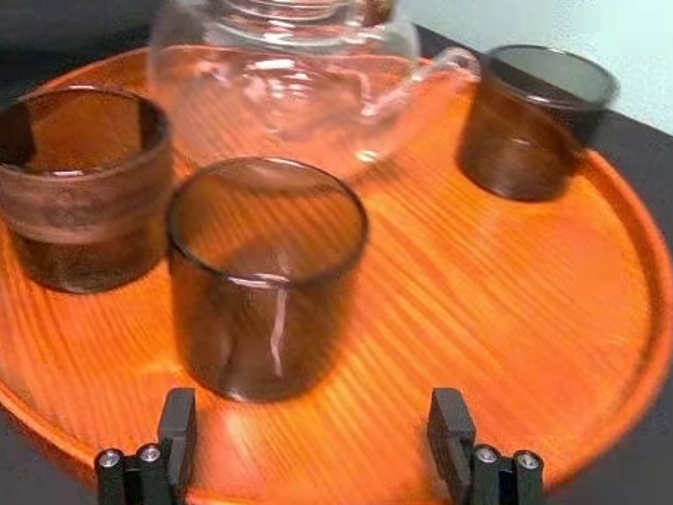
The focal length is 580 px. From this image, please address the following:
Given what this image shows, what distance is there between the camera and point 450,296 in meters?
0.254

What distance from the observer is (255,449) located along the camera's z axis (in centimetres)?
18.9

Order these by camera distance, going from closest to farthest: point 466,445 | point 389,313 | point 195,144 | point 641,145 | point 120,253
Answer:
point 466,445, point 120,253, point 389,313, point 195,144, point 641,145

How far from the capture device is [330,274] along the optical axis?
168mm

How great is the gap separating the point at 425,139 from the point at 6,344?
247 millimetres

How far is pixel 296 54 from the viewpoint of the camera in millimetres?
251

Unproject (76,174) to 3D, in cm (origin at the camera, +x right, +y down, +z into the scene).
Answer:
(-8.7, -2.6, 18.8)

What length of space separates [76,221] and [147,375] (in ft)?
0.196

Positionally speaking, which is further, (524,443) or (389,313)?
(389,313)

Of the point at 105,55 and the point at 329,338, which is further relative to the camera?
the point at 105,55

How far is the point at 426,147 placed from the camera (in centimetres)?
34.3

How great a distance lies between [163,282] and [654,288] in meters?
0.210

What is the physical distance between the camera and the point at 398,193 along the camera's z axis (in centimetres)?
30.7

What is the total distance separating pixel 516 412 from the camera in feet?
0.702

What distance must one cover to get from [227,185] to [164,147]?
0.093 ft

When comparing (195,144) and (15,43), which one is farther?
(15,43)

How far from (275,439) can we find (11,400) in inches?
3.30

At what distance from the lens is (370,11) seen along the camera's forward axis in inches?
9.60

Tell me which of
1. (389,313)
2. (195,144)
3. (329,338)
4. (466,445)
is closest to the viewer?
(466,445)

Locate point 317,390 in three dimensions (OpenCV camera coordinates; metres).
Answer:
(-0.007, 0.049, 0.209)

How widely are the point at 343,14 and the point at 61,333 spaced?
6.98 inches

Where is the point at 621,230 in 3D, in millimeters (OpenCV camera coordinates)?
(143, -11, 302)

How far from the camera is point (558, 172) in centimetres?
30.2
